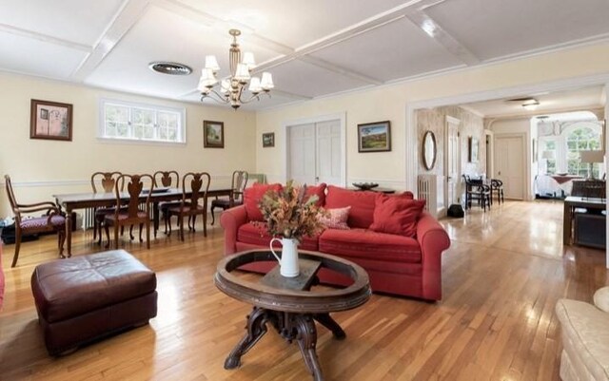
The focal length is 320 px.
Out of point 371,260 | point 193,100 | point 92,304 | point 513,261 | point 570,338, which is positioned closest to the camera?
point 570,338

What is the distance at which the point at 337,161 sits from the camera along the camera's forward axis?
22.3 feet

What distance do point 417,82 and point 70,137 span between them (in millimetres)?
5854

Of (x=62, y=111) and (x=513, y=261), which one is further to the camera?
(x=62, y=111)

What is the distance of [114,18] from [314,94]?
3.87 meters

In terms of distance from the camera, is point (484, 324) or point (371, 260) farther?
point (371, 260)

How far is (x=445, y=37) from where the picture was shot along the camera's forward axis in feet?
11.7

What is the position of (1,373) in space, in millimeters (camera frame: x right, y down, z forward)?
(-1658, 1005, 1744)

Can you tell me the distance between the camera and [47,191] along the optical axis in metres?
5.23

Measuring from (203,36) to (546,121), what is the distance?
11.8 metres

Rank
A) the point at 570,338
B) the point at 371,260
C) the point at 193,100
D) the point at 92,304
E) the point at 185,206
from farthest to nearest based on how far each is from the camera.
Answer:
the point at 193,100 > the point at 185,206 > the point at 371,260 > the point at 92,304 > the point at 570,338

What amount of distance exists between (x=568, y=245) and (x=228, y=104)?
668 centimetres

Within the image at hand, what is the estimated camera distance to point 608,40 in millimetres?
3564

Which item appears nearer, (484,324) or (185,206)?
(484,324)

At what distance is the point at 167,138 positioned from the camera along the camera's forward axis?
6707mm

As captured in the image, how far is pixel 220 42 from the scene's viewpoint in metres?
3.63

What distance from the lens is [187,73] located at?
15.7ft

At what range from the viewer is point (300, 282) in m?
1.84

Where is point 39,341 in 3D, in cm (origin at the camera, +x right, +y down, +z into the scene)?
(-172, 98, 207)

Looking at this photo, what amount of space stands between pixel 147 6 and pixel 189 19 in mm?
375

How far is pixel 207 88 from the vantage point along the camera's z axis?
3387 mm

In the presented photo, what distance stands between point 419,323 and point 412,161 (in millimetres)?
3547

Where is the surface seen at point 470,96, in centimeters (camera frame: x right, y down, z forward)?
(240, -136, 460)
